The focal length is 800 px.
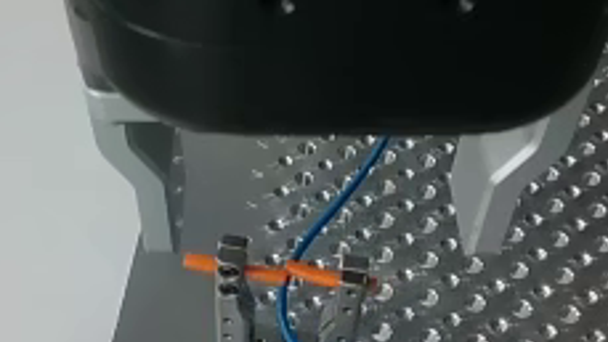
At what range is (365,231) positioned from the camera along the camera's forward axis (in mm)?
378

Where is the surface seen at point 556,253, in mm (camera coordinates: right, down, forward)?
(115, 38, 376)

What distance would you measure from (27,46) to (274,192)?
187mm

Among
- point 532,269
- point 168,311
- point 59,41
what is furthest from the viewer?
point 59,41

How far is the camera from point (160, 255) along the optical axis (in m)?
0.359

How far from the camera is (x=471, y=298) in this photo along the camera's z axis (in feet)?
1.174

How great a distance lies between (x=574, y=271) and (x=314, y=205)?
0.121 m

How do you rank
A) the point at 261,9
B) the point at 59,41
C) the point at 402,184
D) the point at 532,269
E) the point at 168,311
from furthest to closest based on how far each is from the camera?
the point at 59,41
the point at 402,184
the point at 532,269
the point at 168,311
the point at 261,9

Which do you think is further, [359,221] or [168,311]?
[359,221]

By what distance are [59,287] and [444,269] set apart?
6.82 inches

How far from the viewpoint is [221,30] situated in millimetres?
79

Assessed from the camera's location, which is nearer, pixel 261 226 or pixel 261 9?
pixel 261 9

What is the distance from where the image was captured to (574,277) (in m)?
0.368

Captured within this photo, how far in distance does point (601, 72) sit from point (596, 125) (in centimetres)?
4.3

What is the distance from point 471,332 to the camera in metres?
0.345

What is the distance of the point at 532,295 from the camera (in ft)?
1.181

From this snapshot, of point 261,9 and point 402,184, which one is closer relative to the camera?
point 261,9

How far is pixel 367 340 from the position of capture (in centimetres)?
33.9

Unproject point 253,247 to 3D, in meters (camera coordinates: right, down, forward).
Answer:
(-0.023, 0.035, 0.366)

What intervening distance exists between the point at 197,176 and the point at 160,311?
3.04 inches

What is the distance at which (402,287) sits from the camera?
357mm

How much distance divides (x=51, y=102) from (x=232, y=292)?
30.0cm

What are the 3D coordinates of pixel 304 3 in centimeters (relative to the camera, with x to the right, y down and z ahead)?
(0.0, -1.6, 7.7)
